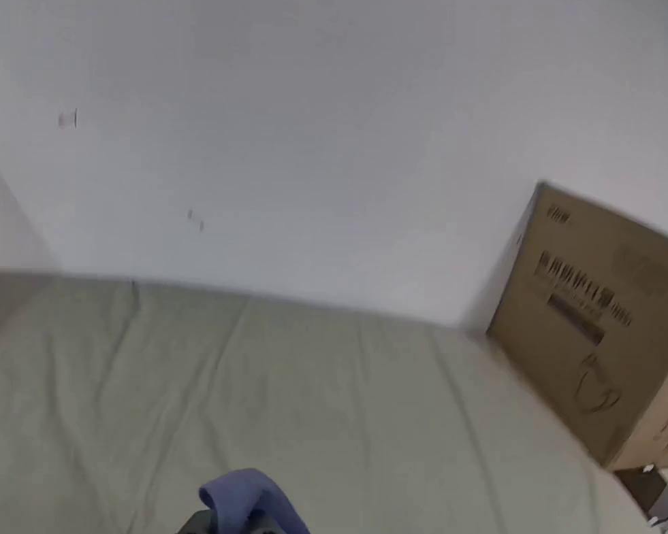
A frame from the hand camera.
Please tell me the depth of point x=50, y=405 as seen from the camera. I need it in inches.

Close to 16.3 in.

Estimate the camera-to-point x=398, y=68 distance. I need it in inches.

Around 35.4 in.

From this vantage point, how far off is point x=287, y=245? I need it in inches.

Maybe 38.5 in.

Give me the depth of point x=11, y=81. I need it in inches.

Somewhere near 25.8 in.

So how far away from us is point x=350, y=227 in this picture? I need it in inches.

I'd estimate 39.5 in.

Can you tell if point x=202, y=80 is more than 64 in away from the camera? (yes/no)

no

